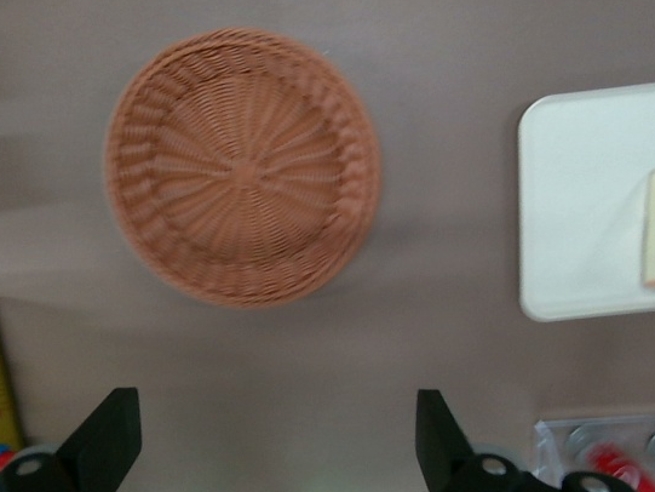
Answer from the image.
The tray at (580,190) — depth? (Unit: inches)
approximately 21.6 inches

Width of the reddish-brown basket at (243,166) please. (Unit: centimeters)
approximately 28.8 centimeters

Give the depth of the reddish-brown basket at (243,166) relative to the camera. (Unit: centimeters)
approximately 54.0 centimeters

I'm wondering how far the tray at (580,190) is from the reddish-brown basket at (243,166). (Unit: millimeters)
approximately 394 millimeters

